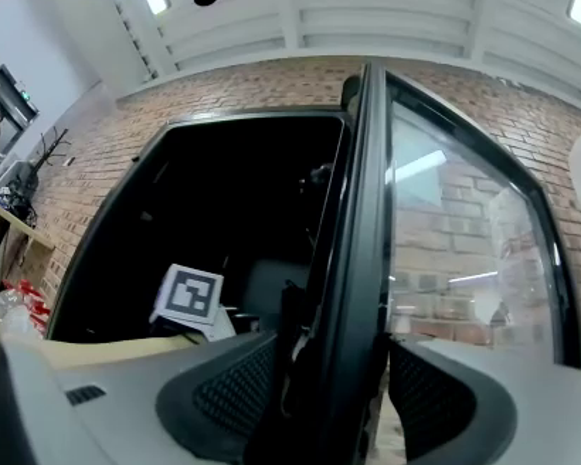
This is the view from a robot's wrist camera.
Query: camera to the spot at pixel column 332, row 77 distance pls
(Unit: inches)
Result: It's 41.0 inches away.
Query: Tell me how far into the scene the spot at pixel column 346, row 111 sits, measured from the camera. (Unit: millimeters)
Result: The depth is 250 millimeters.
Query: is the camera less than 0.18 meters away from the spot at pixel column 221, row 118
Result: no
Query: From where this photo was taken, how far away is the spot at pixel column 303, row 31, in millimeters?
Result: 1430 millimeters.
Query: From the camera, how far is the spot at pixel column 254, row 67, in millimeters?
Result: 1353 millimeters.
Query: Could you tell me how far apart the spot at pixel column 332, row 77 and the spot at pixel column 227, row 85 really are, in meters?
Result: Straight line: 0.701 meters.
